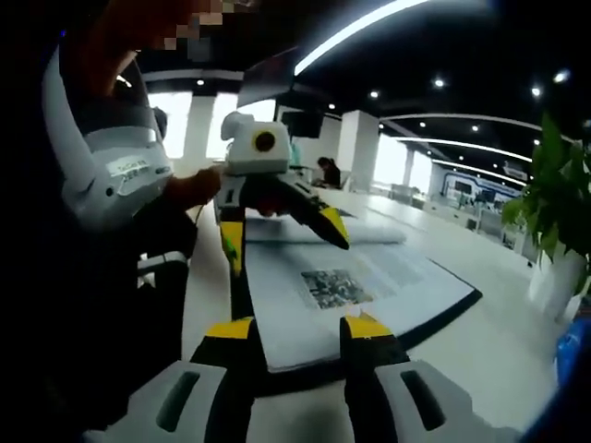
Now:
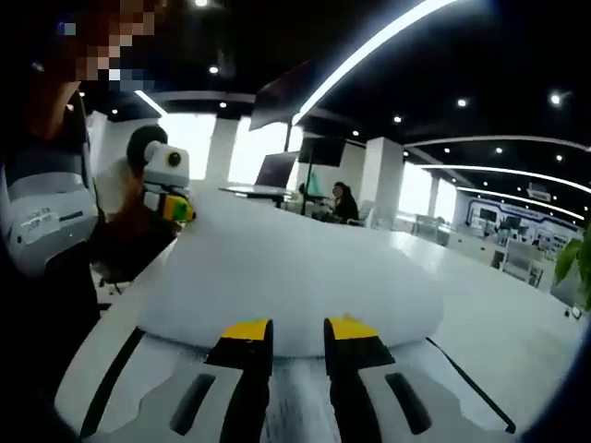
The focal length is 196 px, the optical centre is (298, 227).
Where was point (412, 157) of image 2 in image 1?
[387, 129]
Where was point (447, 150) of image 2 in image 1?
[423, 125]
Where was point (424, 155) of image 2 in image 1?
[399, 128]
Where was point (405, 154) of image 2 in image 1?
[381, 127]
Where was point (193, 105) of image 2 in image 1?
[171, 84]
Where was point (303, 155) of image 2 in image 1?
hidden
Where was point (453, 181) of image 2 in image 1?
[429, 153]
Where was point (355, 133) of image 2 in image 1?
[332, 106]
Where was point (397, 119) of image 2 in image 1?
[374, 94]
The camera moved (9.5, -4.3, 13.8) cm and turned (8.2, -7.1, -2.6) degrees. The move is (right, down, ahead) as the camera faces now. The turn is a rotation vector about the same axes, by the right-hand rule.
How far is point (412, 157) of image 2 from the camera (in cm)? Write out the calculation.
Same point in image 1: (387, 129)
Lens distortion: too large to triangulate
Depth by eye ≈ 468.7 cm
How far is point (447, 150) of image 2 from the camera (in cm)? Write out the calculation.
Same point in image 1: (423, 125)
Lens distortion: too large to triangulate
Depth by eye ≈ 360.0 cm
